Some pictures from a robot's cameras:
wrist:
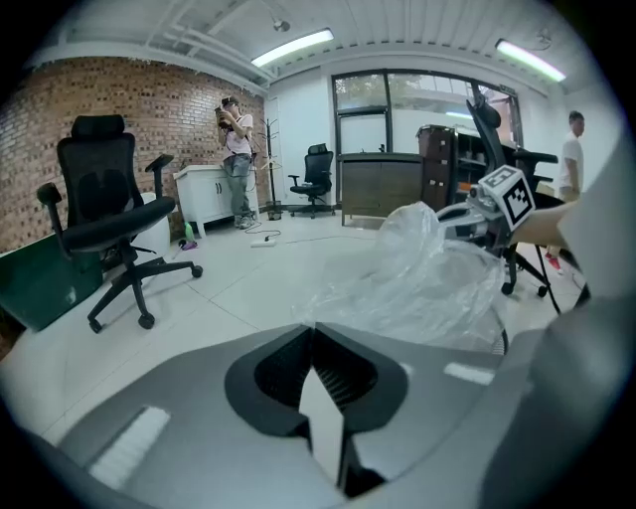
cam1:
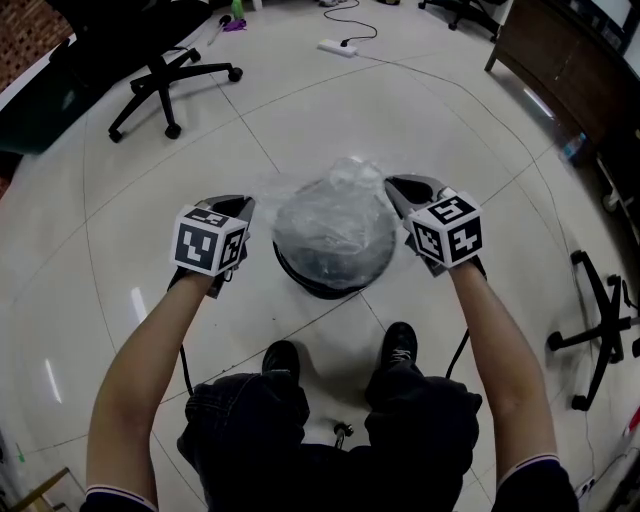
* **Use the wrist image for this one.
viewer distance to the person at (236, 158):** 4.6 ft.
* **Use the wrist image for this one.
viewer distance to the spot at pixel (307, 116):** 6.8 ft.
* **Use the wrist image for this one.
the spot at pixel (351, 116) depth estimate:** 6.8 ft.
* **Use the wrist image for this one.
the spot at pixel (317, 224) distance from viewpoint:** 5.7 ft.
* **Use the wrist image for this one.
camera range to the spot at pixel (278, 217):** 7.0 ft.
